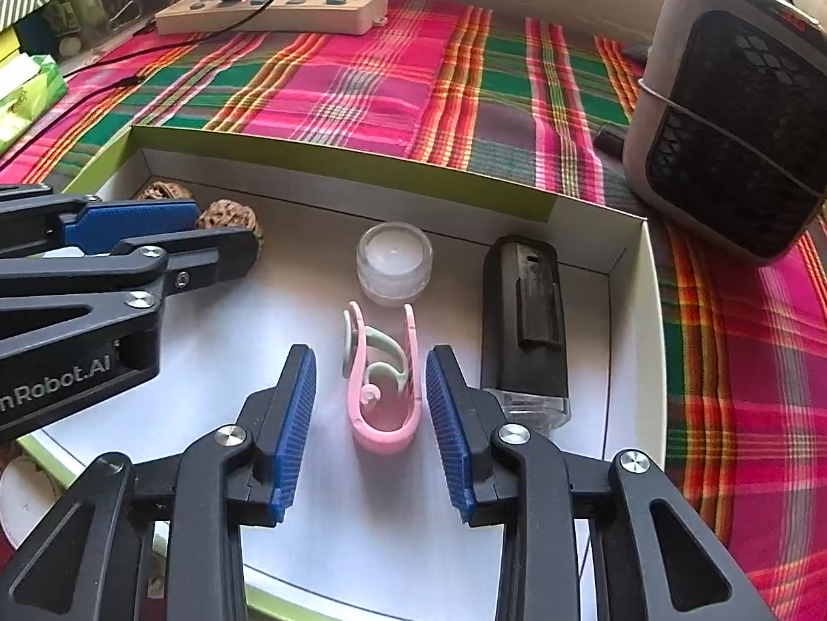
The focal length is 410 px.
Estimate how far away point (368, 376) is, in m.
0.118
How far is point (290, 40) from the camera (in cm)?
31.5
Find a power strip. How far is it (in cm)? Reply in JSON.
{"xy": [345, 9], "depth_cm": 30.3}
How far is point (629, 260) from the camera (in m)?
0.132
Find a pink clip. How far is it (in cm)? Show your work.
Location: (382, 413)
Edges: (347, 379), (419, 374)
Span in pixels = sqrt((419 - 347)^2 + (379 - 374)^2) = 72 px
Real span: about 2.1 cm
Distance = focal length * real span / span in pixels = 410 * 2.1 / 72 = 12.0 cm
